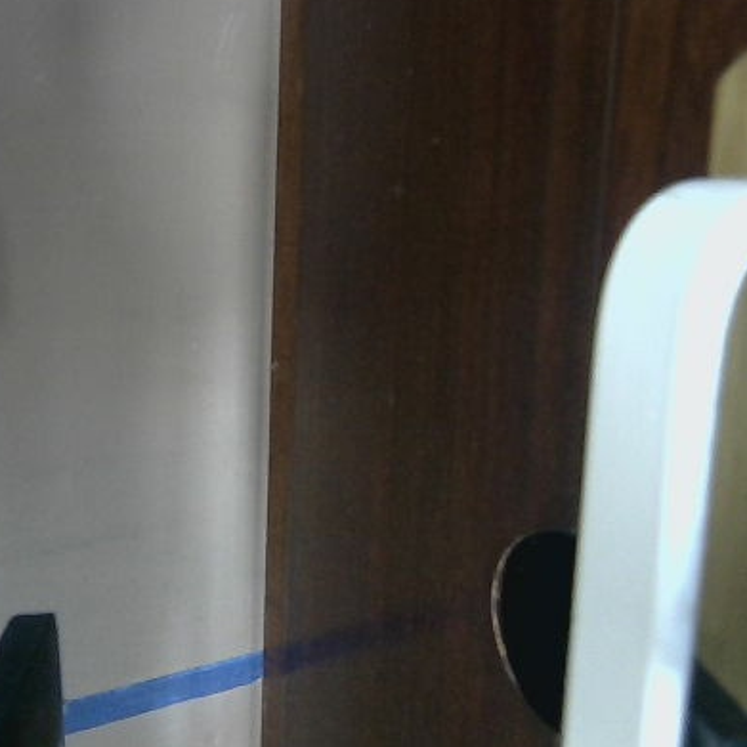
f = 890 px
Question: how much do we translate the arm in the plane perpendicular to the gripper's axis to target the white handle at 661,480
Answer: 3.6 cm to the right and 4.3 cm up

Question: Depth of the drawer at 461,232 from the viewer?
Answer: Approx. 18.7 cm

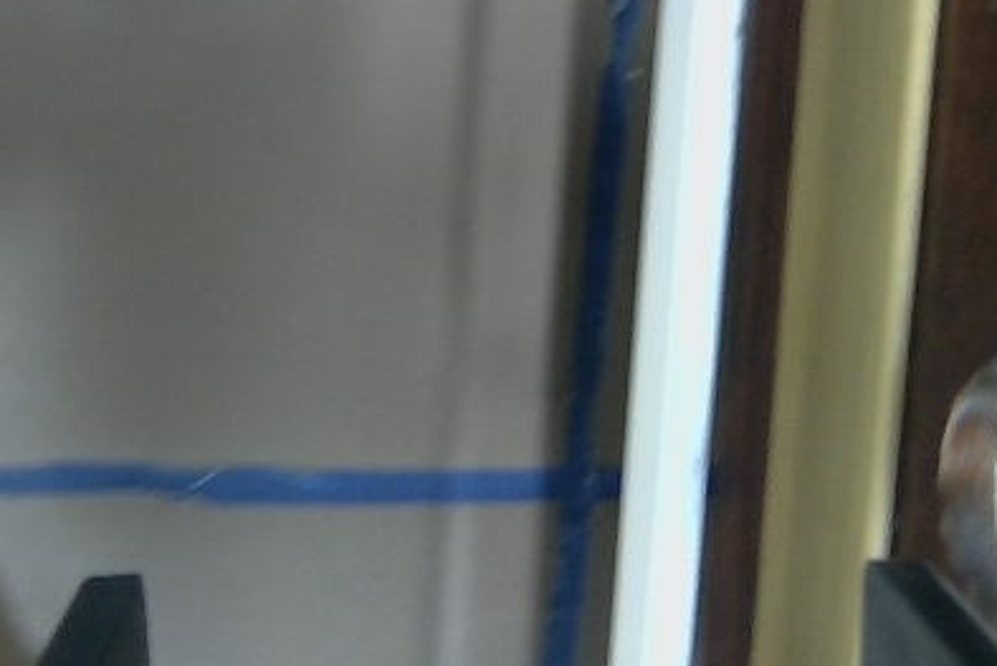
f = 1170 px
Question: how much do we translate the arm in the plane perpendicular to the gripper's axis to target the white handle at 689,320
Answer: 3.2 cm to the right and 3.2 cm up

Question: Depth of the white handle at 689,320 from the viewer?
Answer: Approx. 18.3 cm

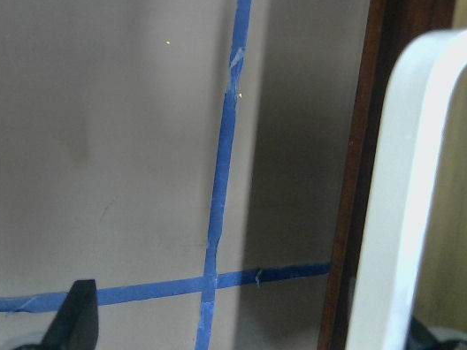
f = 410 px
Question: how much do we translate the arm in the plane perpendicular to the gripper's axis to target the white handle at 401,190
Answer: 6.2 cm to the right and 4.2 cm up

Question: Depth of the white handle at 401,190 from the viewer?
Answer: Approx. 14.2 cm

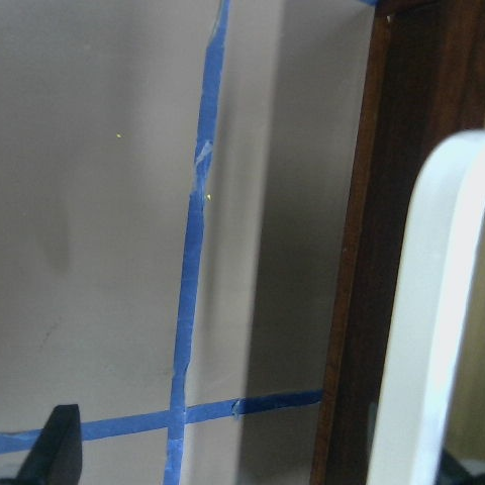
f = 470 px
Question: how much do we translate the arm in the plane perpendicular to the gripper's axis to target the white handle at 444,304
Answer: 5.5 cm to the right and 4.6 cm up

Question: Depth of the white handle at 444,304 from the viewer?
Answer: Approx. 12.1 cm

